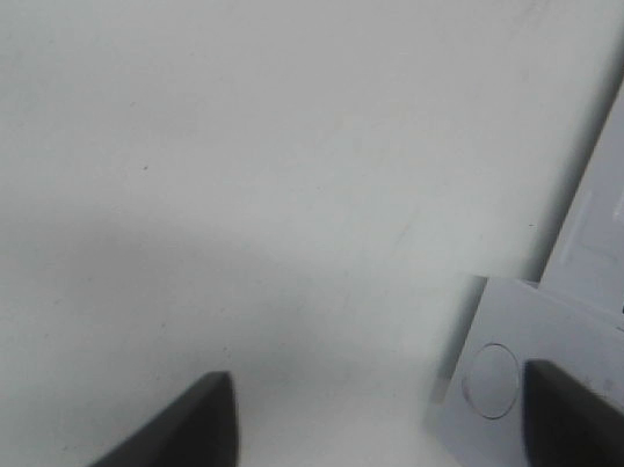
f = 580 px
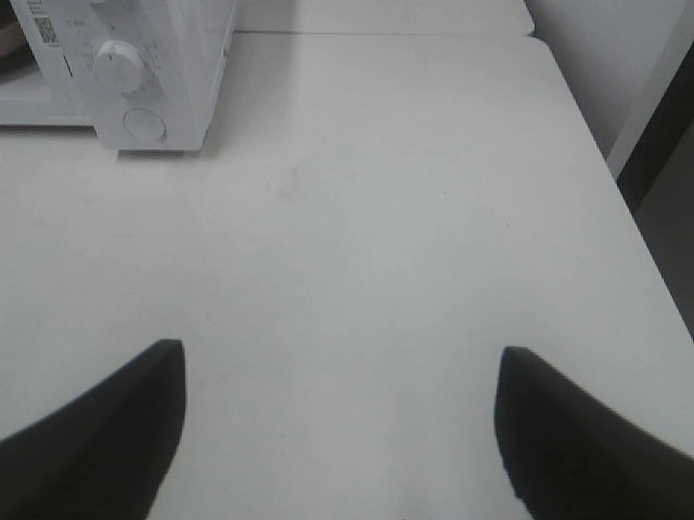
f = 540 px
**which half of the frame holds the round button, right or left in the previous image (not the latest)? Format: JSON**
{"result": "right"}

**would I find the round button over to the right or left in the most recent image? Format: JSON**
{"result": "left"}

